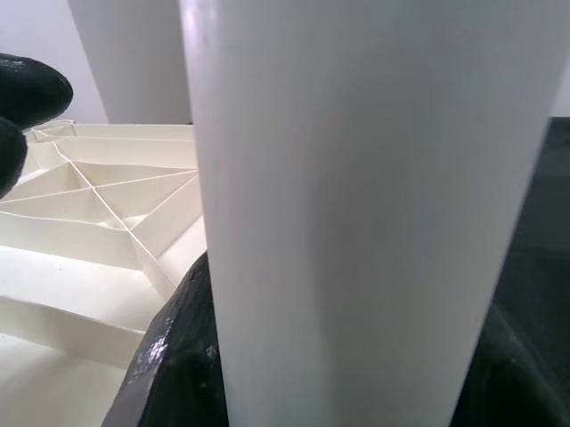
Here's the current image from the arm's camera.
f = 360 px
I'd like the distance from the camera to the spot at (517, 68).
~4.3 centimetres

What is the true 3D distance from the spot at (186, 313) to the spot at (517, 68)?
~6.0 centimetres

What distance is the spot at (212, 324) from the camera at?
~6.1 centimetres

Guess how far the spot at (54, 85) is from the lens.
~12.0 centimetres

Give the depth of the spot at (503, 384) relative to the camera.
~5.7 centimetres

